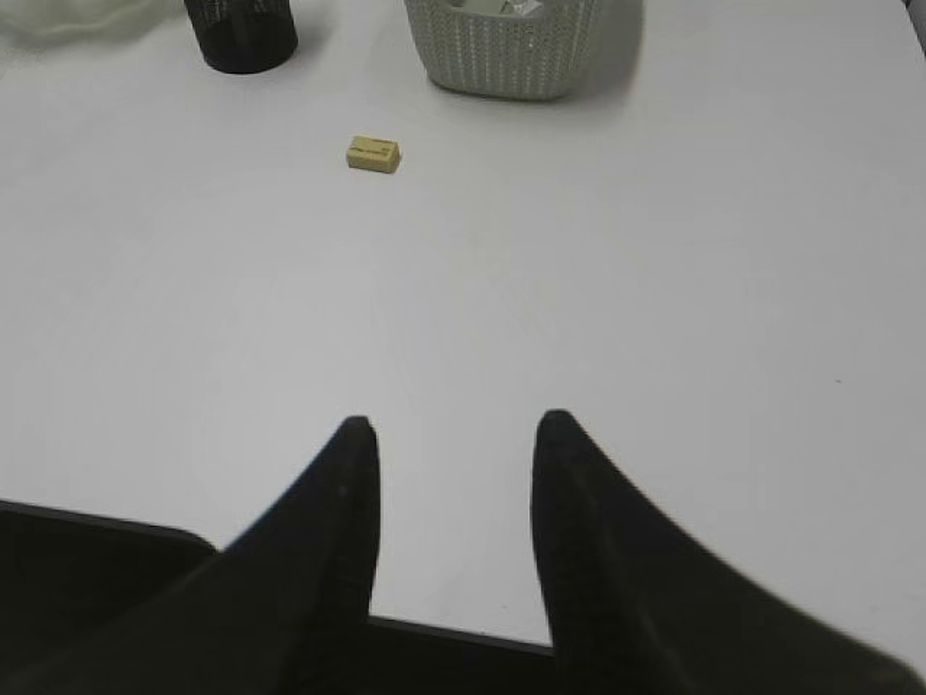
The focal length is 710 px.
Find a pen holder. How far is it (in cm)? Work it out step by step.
Position in the image: (240, 34)
Endpoints: (197, 37), (297, 37)
Size in the image = 297 − 197 = 100 px
Real size ≈ 7.5 cm
Distance from the camera = focal length × real size ÷ size in the image = 710 × 7.5 ÷ 100 = 53.2 cm
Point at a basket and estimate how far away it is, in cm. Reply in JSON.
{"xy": [507, 51], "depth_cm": 49.1}
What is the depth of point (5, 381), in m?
0.394
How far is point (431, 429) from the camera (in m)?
0.367
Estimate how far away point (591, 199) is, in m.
0.467
